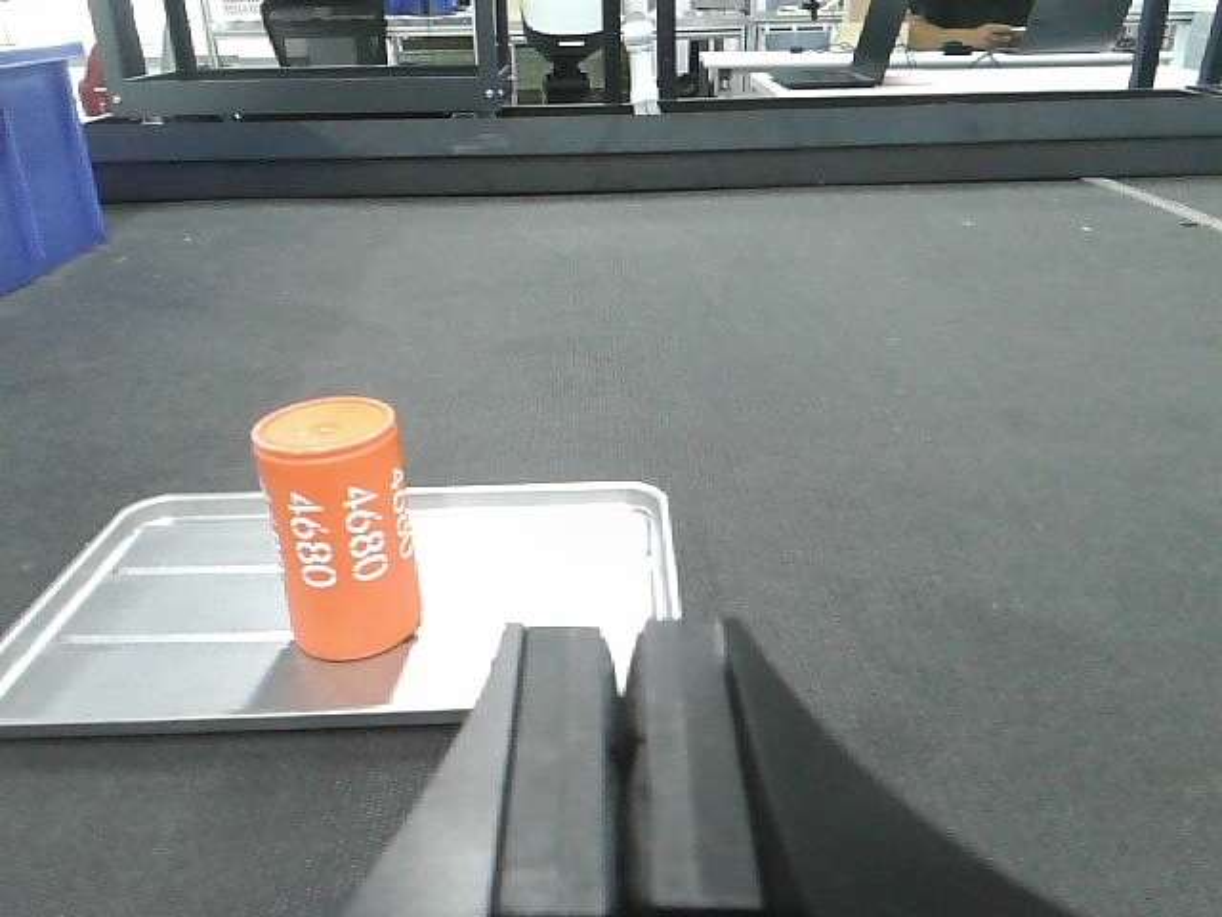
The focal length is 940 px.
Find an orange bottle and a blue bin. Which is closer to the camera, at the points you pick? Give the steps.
Orange bottle: at (329, 453), depth ≈ 30.0 cm
Blue bin: at (52, 220), depth ≈ 79.4 cm
Compare the depths: 30.0 < 79.4
Answer: orange bottle
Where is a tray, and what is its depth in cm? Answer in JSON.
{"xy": [159, 635], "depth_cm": 34.4}
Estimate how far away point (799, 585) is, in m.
0.36
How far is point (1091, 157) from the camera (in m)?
1.00
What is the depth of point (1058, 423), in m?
0.49
